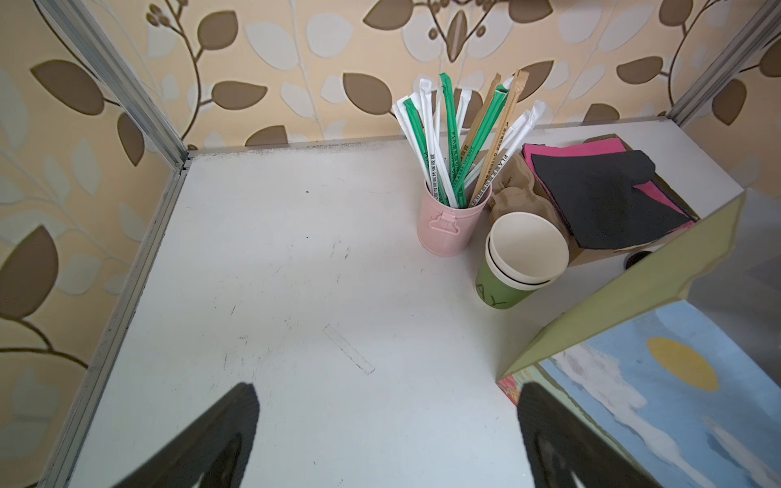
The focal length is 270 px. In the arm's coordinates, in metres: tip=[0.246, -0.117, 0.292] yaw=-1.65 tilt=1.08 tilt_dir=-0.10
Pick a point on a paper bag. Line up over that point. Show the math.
Paper bag: pixel (633, 380)
Going straight down, the gripper lands at: (378, 436)
Gap right in the picture ≈ 0.164 m
Gap up in the picture ≈ 0.020 m
Picture right, in the arm's axes = (cos(yaw), sin(yaw)) = (cos(-1.65), sin(-1.65)) = (-0.079, -0.997)
Picture up, in the arm's axes = (-sin(yaw), cos(yaw)) = (0.997, -0.079)
Move = gap right * picture right + gap up * picture up = 0.164 * (-0.079, -0.997) + 0.020 * (0.997, -0.079) = (0.007, -0.165) m
Goal = tip + move = (0.246, -0.117) + (0.007, -0.165) = (0.253, -0.282) m
Length of the move = sqrt(0.007^2 + (-0.165)^2) = 0.165 m
Lined up to begin with (within 0.02 m)? 0.165 >= 0.02, so no
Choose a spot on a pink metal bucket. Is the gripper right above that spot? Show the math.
Pink metal bucket: pixel (448, 228)
Going straight down, the gripper lands at: (378, 436)
Gap right in the picture ≈ 0.097 m
Gap up in the picture ≈ 0.232 m
Picture right, in the arm's axes = (cos(yaw), sin(yaw)) = (cos(-1.65), sin(-1.65)) = (-0.079, -0.997)
Picture up, in the arm's axes = (-sin(yaw), cos(yaw)) = (0.997, -0.079)
Move = gap right * picture right + gap up * picture up = 0.097 * (-0.079, -0.997) + 0.232 * (0.997, -0.079) = (0.224, -0.115) m
Goal = tip + move = (0.246, -0.117) + (0.224, -0.115) = (0.470, -0.232) m
Length of the move = sqrt(0.224^2 + (-0.115)^2) = 0.252 m
Lined up (within 0.02 m)? 0.252 >= 0.02, so no
